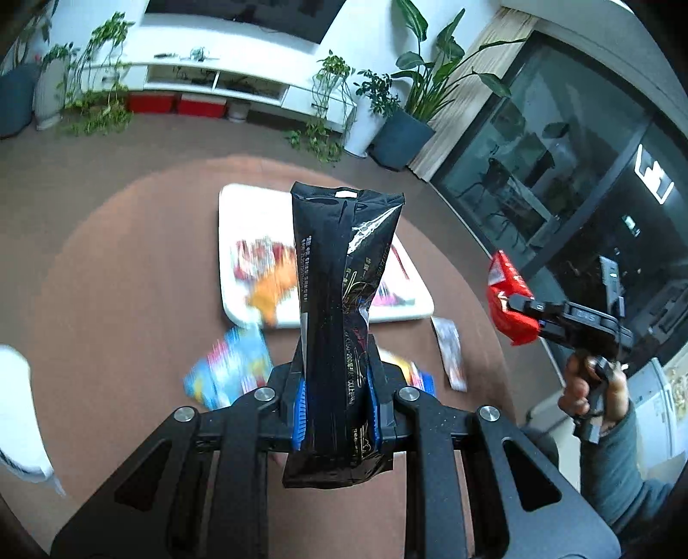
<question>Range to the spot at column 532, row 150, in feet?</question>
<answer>6.6 ft.</answer>
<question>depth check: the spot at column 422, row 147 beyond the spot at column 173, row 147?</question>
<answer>Yes.</answer>
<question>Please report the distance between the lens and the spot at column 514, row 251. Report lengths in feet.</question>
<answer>7.5 ft.</answer>
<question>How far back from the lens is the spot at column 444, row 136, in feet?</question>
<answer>7.2 ft.</answer>
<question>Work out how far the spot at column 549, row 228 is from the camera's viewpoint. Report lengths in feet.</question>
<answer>6.8 ft.</answer>
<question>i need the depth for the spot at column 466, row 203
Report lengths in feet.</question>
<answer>8.5 ft.</answer>
